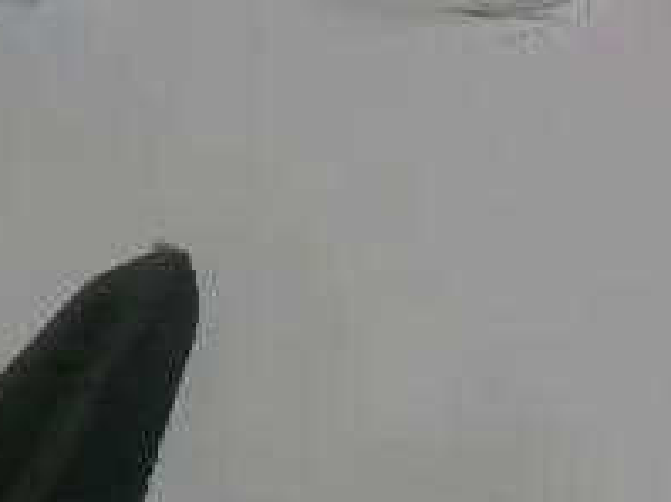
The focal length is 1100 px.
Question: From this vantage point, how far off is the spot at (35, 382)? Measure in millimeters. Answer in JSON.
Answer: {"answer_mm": 100}

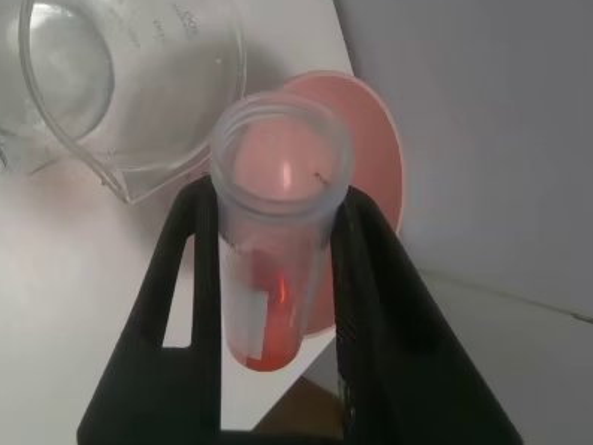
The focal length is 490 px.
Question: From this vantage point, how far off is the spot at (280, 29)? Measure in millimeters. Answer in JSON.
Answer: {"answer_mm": 323}

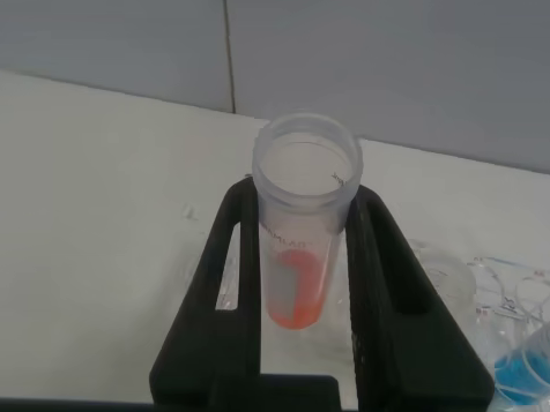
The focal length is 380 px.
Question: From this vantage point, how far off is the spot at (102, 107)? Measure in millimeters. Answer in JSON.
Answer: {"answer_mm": 457}

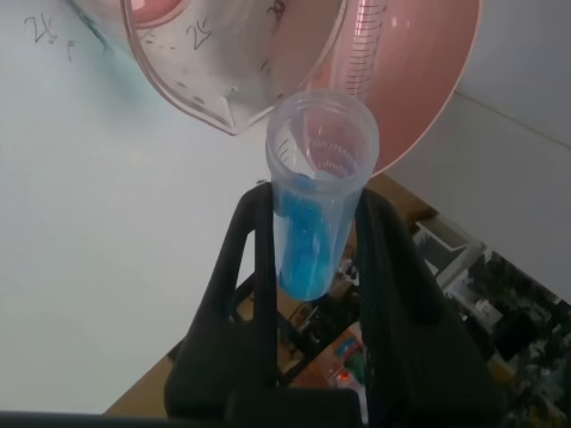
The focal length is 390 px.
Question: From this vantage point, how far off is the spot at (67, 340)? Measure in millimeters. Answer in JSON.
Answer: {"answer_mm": 300}

